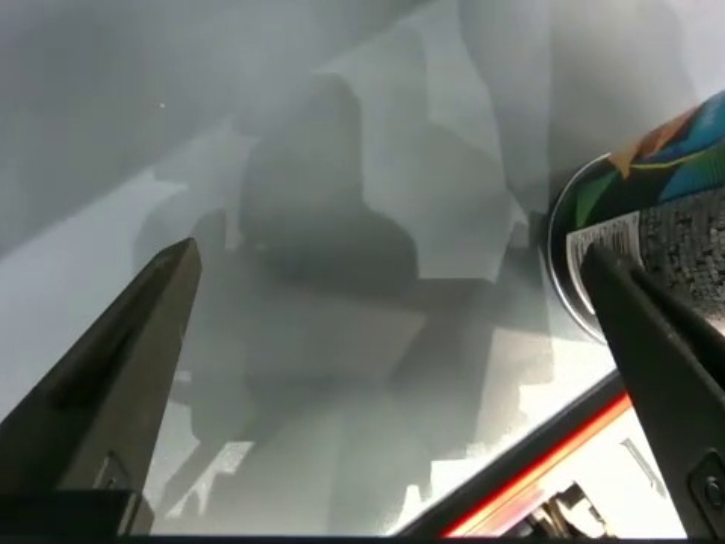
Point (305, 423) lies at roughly 0.152 m from the camera.
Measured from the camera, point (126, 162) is 0.162 m away.
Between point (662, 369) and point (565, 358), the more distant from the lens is point (565, 358).
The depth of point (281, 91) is 0.168 m.
